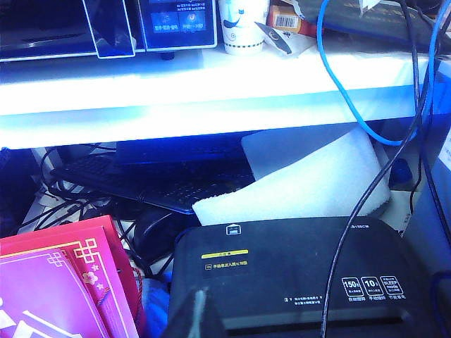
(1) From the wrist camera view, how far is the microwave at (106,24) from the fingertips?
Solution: approx 11.5 inches
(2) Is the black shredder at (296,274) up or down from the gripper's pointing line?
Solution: It's down in the gripper's frame.
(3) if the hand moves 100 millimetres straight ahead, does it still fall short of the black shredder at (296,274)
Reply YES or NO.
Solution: YES.
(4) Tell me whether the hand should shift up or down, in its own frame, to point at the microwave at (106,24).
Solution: The gripper should go up.
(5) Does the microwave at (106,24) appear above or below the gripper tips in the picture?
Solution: In the picture, the microwave at (106,24) is above the gripper tips.
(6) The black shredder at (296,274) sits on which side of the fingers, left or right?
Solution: The black shredder at (296,274)? right.
